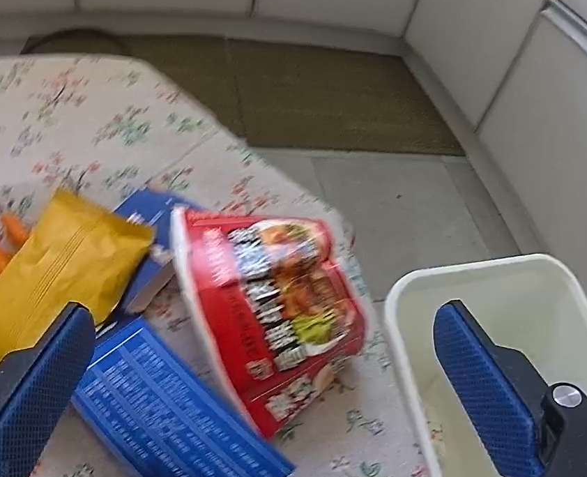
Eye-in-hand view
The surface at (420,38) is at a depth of 92.7 cm.
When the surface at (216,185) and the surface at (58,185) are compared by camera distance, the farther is the surface at (216,185).
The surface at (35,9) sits 72.2 cm from the camera.
